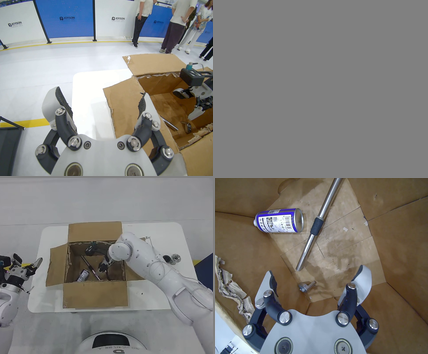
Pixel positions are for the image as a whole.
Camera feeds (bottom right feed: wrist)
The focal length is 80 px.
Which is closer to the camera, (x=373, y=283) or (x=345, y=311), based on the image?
(x=345, y=311)

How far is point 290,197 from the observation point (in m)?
0.17

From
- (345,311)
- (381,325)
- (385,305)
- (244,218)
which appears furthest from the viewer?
(244,218)

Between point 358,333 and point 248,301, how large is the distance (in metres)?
0.15

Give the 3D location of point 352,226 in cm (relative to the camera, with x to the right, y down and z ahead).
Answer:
(7.4, -8.1, 16.3)

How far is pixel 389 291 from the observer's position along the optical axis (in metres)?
0.16

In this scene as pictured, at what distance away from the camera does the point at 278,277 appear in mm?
195

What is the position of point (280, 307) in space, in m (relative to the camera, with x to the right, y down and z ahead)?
(-0.032, 0.037, 0.068)

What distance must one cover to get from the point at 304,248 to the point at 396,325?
215 millimetres

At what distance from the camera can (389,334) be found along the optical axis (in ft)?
0.33

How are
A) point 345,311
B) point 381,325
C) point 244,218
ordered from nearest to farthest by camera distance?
1. point 345,311
2. point 381,325
3. point 244,218

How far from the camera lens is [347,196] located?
147mm

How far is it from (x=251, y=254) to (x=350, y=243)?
0.21 meters

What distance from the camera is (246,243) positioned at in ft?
0.51

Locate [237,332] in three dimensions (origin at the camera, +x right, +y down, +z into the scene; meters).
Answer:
(-0.116, 0.099, 0.105)

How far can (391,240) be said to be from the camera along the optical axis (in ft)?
0.34

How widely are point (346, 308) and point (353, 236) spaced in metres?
0.15

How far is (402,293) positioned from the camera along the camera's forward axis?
4.93 inches

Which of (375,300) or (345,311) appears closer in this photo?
(345,311)

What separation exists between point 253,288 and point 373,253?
246 mm

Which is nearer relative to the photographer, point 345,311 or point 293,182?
point 345,311

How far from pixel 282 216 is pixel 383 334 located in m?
0.26

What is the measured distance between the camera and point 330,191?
0.14 meters
